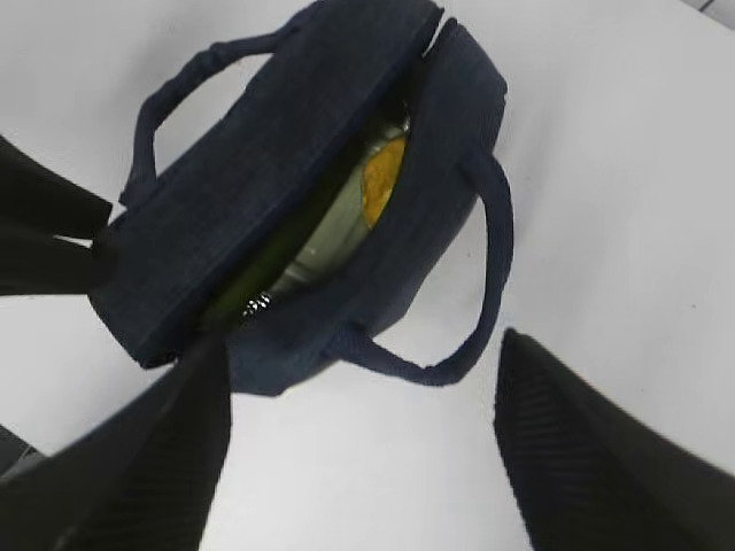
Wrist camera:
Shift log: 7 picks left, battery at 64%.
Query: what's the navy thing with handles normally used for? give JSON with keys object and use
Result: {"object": "navy bag", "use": "carrying and storing items"}
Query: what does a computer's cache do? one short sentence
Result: It keeps frequently used data close at hand so it can be accessed faster.
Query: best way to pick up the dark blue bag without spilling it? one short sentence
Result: Lift it by both handles together and keep the opening facing up.
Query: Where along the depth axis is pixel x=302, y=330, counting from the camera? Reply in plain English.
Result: Seen from the camera, pixel x=302, y=330 lies at a depth of 23.7 centimeters.
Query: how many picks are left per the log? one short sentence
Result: There are 7 picks left.
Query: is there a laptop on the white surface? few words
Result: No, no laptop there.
